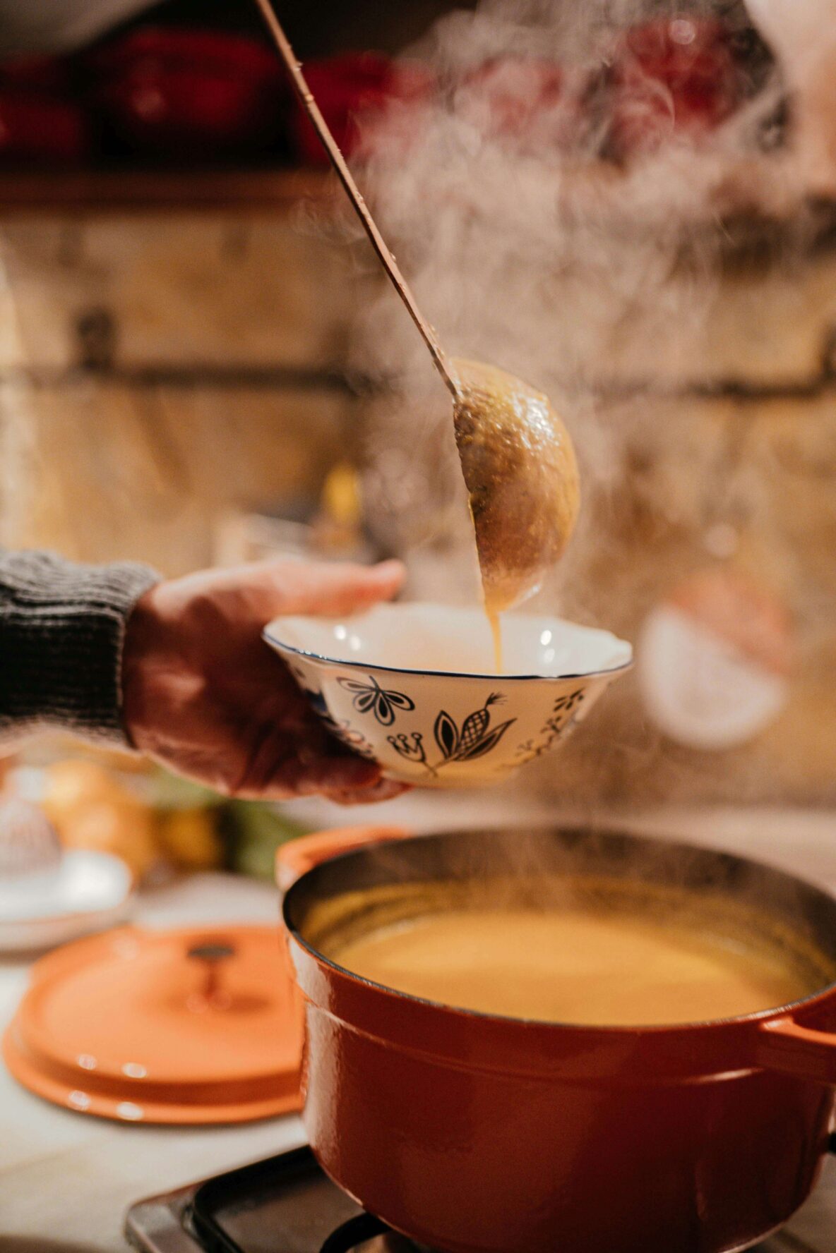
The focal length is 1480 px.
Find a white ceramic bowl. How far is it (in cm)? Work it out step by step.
Pixel: (448, 687)
Opposite edges: (295, 676), (623, 672)
Size in pixels = sqrt((623 - 295)**2 + (676 - 672)**2) = 328 px
Actual size ~ 13.7 cm
Distance from the camera = focal length * actual size / size in pixels = 1480 * 13.7 / 328 = 61.8 cm
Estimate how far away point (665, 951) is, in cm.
69.0
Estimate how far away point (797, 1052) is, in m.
0.51
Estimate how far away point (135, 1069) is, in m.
0.71
